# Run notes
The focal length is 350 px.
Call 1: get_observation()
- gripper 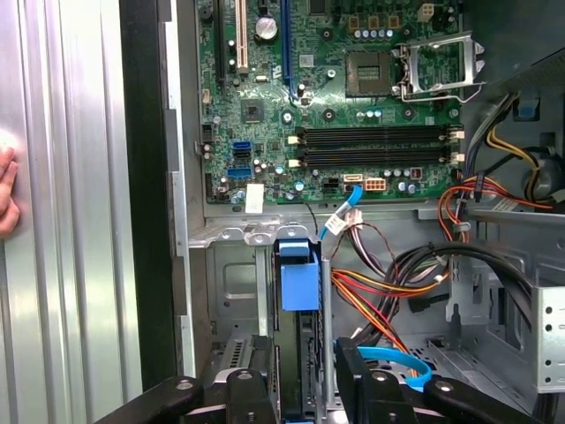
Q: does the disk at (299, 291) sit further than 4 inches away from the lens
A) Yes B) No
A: A
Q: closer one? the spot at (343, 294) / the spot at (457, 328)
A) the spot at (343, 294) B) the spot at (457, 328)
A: A
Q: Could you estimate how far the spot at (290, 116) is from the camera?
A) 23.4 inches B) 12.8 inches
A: B
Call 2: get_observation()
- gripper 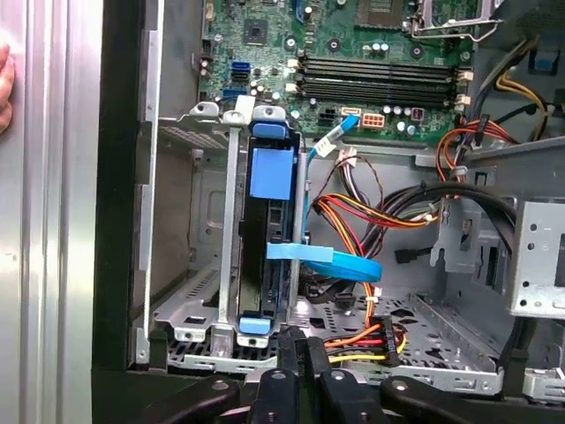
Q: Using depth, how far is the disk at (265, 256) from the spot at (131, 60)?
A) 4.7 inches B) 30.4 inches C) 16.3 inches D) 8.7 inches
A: A
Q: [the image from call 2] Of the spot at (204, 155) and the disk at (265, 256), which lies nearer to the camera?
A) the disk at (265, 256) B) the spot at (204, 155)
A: A
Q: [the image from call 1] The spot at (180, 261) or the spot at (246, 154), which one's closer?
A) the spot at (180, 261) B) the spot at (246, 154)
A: A
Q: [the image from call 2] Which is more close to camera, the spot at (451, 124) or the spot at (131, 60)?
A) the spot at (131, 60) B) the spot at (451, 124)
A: A
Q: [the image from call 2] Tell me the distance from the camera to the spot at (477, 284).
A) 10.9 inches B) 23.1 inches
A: A
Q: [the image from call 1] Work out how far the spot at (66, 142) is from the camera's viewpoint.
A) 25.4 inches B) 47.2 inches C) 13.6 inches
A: C
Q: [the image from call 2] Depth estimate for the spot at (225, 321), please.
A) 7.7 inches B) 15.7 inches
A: A
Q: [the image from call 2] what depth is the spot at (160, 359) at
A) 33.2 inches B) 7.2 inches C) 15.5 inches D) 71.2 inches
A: B
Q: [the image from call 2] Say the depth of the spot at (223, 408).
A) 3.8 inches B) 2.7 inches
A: A
